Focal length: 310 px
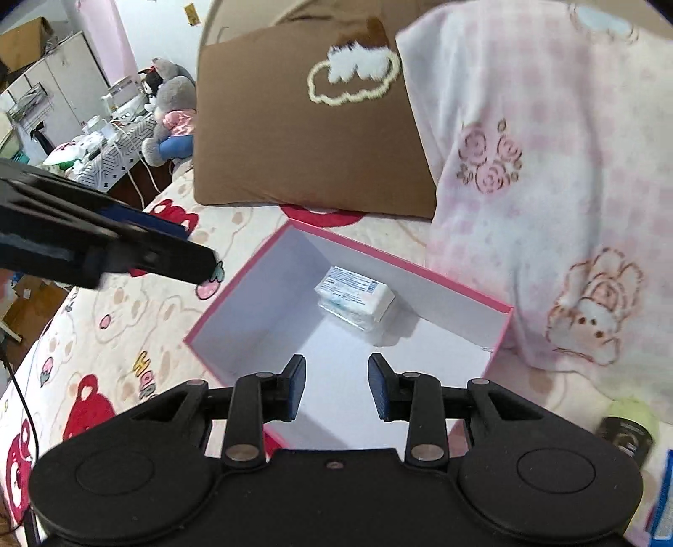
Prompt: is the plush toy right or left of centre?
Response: left

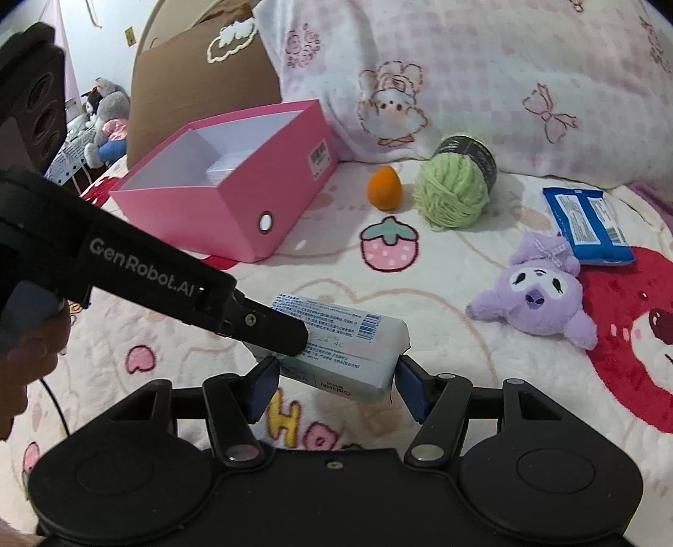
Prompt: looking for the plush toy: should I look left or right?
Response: right

